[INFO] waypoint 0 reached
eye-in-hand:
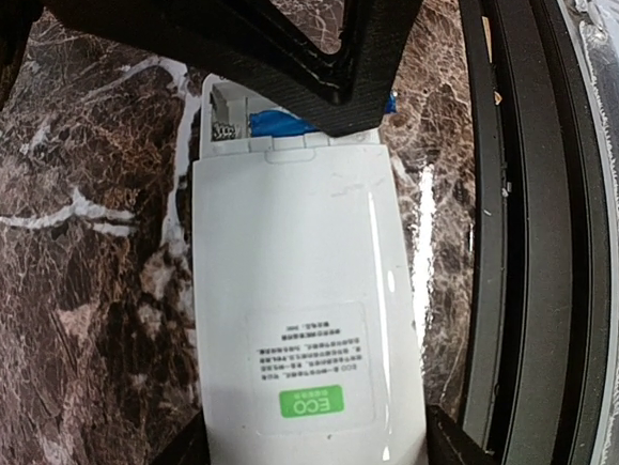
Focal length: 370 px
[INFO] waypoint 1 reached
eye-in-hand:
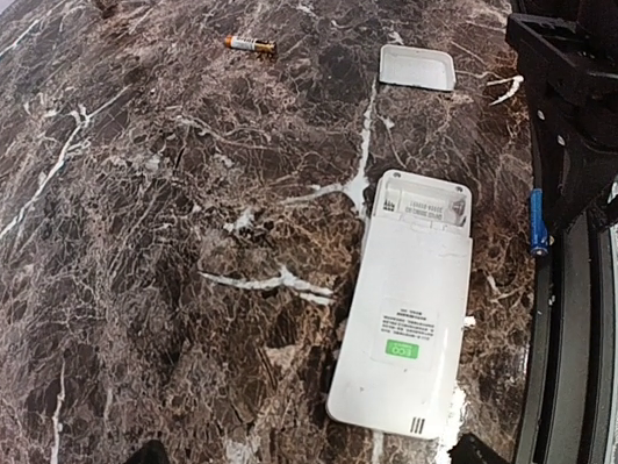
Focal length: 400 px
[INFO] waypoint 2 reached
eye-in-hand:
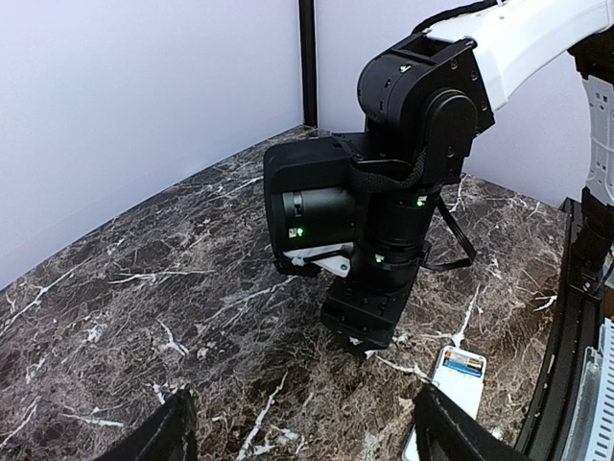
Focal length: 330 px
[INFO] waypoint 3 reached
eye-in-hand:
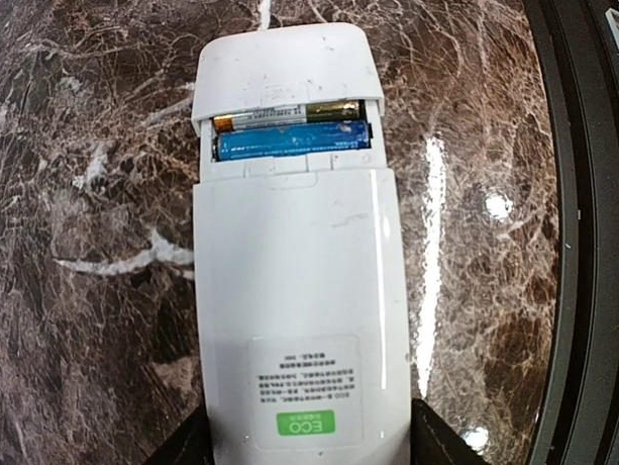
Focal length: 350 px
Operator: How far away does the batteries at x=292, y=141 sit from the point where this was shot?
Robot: Approximately 9.2 centimetres
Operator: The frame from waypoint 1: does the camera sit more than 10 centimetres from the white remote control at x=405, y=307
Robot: Yes
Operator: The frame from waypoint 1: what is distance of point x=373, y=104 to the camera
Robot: Approximately 26.4 centimetres
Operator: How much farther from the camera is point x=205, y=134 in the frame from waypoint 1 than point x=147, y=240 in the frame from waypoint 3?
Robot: 15.2 centimetres
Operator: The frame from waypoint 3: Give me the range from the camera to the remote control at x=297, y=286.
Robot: Approximately 8.5 centimetres
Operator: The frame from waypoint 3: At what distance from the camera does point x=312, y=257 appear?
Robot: Approximately 8.5 centimetres
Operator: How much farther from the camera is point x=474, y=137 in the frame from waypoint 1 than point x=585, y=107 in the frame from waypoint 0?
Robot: 12.9 centimetres
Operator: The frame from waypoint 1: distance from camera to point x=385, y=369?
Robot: Approximately 16.5 centimetres
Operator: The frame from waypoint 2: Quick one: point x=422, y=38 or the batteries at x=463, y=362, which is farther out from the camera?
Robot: The batteries at x=463, y=362
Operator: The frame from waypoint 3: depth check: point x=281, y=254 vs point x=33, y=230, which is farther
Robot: Point x=33, y=230
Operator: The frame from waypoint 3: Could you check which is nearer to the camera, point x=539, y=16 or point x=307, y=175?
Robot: Point x=307, y=175
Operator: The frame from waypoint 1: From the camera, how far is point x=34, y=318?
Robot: Approximately 19.9 centimetres
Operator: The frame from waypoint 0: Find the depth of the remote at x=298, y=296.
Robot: Approximately 8.7 centimetres
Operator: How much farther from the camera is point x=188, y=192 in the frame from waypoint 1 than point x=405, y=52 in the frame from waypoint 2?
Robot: 5.1 centimetres
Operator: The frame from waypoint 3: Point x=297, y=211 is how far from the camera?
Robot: Approximately 8.8 centimetres
